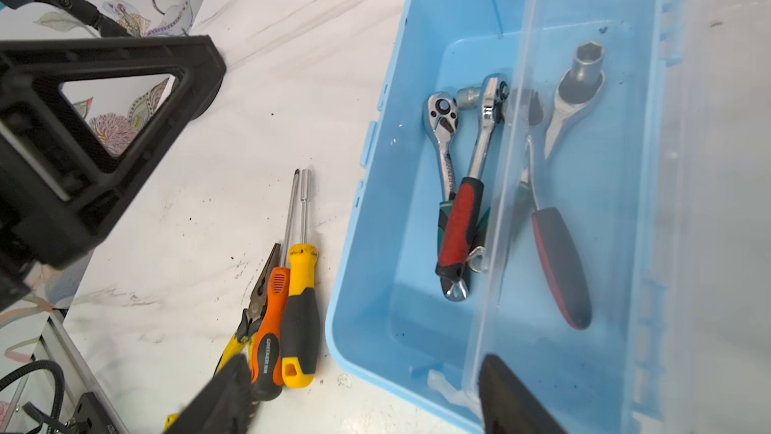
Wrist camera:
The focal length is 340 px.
If the camera turned toward the light-blue tool kit box near (729, 163) and badly overshot, from which edge of the view would the light-blue tool kit box near (729, 163) leave, right or left? Left
If x were measured rightward from the left edge, which of the yellow-handled pliers near (253, 314) and the image centre would have the higher x, the centre or the object? The centre
